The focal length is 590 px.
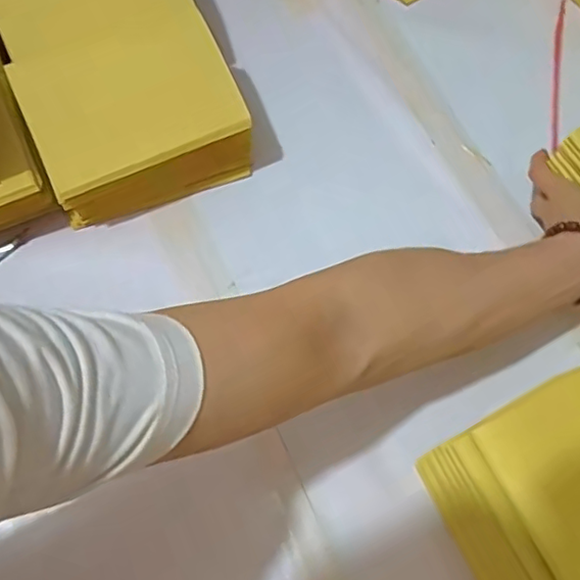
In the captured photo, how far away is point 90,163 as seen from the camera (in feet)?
1.916

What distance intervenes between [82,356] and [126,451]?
0.041 meters

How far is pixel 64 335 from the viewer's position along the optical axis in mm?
225

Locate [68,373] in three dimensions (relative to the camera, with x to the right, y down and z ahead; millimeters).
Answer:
(-77, 28, 218)

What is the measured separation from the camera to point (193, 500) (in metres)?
0.471

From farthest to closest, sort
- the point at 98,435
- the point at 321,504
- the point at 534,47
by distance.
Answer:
the point at 534,47 → the point at 321,504 → the point at 98,435

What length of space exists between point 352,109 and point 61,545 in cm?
50.7

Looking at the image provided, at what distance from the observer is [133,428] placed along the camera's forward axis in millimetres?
233

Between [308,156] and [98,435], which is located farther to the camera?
[308,156]

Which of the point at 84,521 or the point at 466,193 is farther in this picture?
the point at 466,193

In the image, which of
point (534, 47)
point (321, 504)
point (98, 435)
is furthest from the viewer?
point (534, 47)

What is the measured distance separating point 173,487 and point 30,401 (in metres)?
0.289

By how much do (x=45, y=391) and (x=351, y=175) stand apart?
544 mm

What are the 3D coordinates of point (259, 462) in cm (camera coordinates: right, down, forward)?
(-2.1, 12.7, 47.4)

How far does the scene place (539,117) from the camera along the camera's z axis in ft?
2.061

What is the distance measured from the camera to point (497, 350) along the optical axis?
0.475 metres

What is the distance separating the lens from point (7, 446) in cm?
19.6

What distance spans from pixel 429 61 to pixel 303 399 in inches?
19.68

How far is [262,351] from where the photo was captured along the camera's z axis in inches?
10.53

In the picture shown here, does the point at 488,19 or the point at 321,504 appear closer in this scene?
the point at 321,504

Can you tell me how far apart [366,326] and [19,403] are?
0.557ft

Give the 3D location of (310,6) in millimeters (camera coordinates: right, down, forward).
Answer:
(24, -328, 651)

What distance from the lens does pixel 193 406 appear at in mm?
246
